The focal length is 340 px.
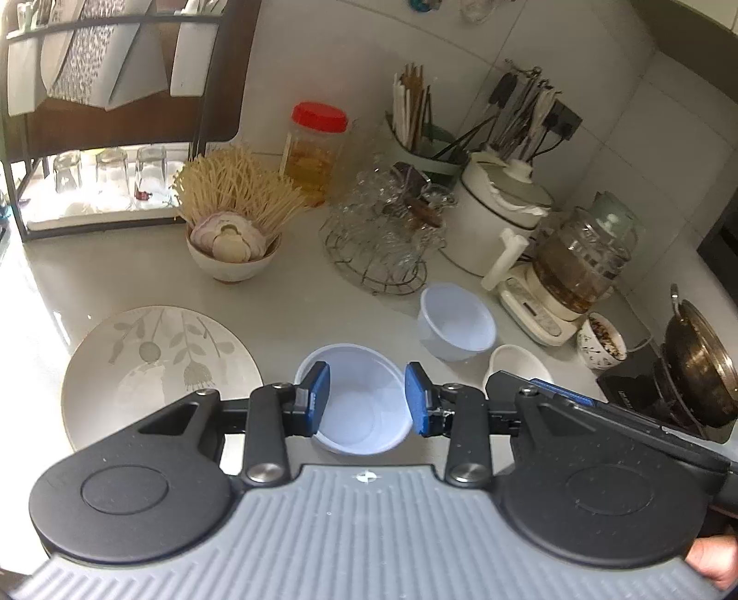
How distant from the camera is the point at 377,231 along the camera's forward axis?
0.454 meters

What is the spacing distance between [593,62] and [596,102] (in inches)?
6.05

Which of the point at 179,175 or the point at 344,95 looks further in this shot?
the point at 344,95

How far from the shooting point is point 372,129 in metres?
0.603

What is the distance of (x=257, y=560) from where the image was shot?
38mm

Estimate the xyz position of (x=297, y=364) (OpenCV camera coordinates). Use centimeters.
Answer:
(-8.0, 8.1, 37.3)

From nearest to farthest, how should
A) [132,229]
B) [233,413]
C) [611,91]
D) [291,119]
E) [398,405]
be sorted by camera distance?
[233,413], [398,405], [132,229], [291,119], [611,91]

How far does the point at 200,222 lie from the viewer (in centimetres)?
33.9

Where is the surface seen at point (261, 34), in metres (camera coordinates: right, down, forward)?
(-0.167, -0.397, 0.409)

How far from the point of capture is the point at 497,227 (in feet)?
1.826

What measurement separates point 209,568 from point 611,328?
0.788 metres

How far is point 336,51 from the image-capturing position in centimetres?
47.7

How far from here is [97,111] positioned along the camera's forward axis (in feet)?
1.016

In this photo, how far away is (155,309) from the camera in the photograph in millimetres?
288

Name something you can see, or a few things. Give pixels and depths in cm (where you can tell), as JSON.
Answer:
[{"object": "wok", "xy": [701, 365]}, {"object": "white bowl", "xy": [517, 365]}, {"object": "large leaf-patterned plate", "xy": [157, 365], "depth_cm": 27.9}, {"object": "white pot", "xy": [498, 217], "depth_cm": 54.6}, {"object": "dish rack", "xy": [111, 69], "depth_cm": 24.6}, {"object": "glass kettle", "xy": [577, 273]}]

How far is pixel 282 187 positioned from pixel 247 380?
0.827ft

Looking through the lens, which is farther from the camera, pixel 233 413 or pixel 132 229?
pixel 132 229

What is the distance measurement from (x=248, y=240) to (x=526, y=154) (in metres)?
0.819
